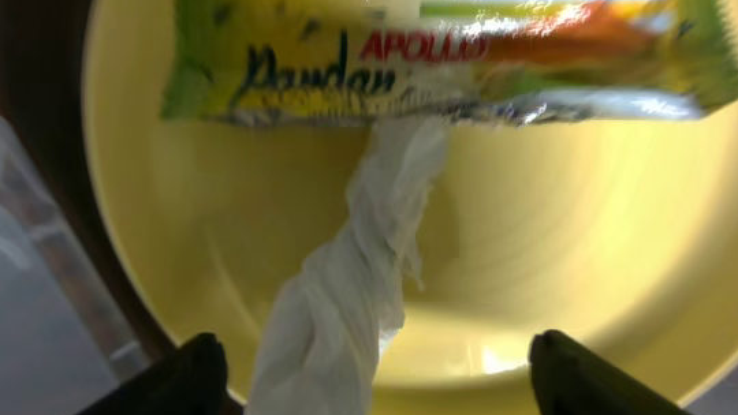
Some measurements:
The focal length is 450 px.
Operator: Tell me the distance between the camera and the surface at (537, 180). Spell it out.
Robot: Thirteen centimetres.
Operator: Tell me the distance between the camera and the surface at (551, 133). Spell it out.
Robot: Thirteen centimetres.
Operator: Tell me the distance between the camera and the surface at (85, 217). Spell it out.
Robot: Fourteen centimetres.
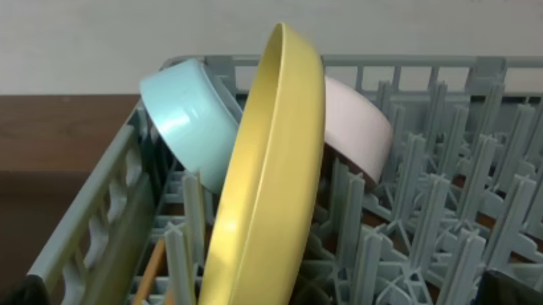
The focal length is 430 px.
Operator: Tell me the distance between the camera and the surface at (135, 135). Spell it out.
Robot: Thirty-two centimetres.
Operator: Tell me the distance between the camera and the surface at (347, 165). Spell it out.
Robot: Thirty-two centimetres.
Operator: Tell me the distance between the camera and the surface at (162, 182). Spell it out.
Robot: Thirty-nine centimetres.
